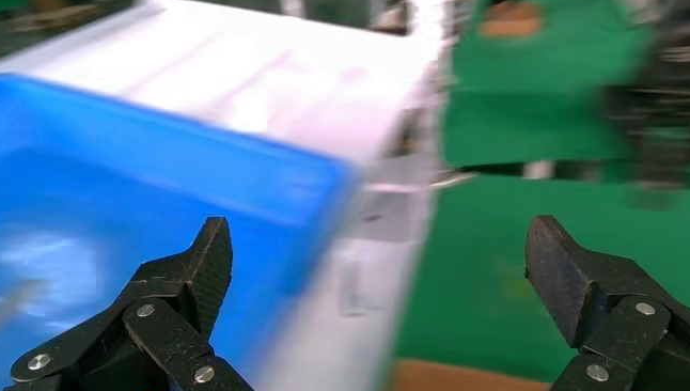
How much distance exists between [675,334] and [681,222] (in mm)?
726

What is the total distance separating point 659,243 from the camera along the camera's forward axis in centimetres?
66.2

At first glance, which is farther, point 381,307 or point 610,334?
point 381,307

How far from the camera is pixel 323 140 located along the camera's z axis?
1.570ft

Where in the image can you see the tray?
(50, 206)

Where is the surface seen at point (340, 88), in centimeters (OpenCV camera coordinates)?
(-0.6, -13.0, 56.5)

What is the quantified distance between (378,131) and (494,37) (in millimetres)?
1092

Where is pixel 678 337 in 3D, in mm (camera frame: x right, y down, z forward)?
(75, 32, 103)

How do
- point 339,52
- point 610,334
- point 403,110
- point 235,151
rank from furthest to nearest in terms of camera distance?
1. point 339,52
2. point 403,110
3. point 235,151
4. point 610,334

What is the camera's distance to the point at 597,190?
74.7 centimetres

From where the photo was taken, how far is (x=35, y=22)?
9.360 feet

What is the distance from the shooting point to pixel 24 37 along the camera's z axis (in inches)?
112.02

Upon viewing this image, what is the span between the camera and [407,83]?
22.42 inches

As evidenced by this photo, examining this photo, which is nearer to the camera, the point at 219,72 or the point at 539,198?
the point at 219,72

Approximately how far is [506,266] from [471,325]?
11.7 cm

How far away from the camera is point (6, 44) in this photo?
2.804 metres

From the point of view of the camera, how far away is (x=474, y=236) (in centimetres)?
68.5

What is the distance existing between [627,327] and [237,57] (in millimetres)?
608
